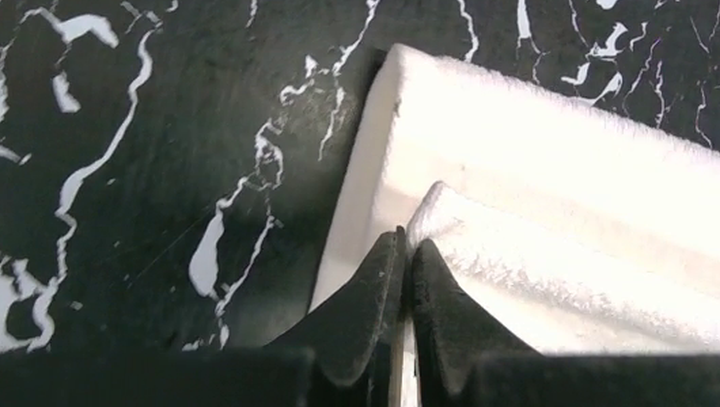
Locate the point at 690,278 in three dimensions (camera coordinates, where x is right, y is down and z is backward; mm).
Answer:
(123, 28, -208)

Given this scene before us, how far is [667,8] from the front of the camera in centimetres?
22.5

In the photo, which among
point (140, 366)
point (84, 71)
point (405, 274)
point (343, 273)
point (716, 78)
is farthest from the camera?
point (716, 78)

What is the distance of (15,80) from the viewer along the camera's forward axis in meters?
0.177

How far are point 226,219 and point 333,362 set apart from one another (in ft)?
0.415

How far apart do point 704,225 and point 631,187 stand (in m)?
0.032

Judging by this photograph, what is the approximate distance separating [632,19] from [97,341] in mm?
224

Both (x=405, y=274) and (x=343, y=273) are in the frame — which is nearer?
(x=405, y=274)

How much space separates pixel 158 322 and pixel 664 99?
0.681 feet

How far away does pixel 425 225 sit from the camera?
0.163 m

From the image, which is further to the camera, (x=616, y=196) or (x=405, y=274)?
(x=616, y=196)

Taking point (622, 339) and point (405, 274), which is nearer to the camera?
point (405, 274)

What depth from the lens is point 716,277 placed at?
0.208 meters

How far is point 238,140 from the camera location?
0.633 ft

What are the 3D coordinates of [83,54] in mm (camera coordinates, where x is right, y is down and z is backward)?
(-81, -44, -180)

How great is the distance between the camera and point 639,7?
0.222 meters

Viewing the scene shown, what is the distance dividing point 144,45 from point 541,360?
0.178 meters

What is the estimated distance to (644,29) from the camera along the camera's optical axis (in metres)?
0.223

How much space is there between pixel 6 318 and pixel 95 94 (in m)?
0.071

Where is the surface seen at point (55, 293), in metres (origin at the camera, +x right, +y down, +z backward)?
(-0.090, 0.027, -0.185)

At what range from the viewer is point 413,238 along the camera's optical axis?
160mm

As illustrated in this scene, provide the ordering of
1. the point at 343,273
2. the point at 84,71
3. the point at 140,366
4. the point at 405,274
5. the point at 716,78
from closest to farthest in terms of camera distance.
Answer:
1. the point at 140,366
2. the point at 405,274
3. the point at 84,71
4. the point at 343,273
5. the point at 716,78

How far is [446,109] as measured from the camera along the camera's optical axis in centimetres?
19.5
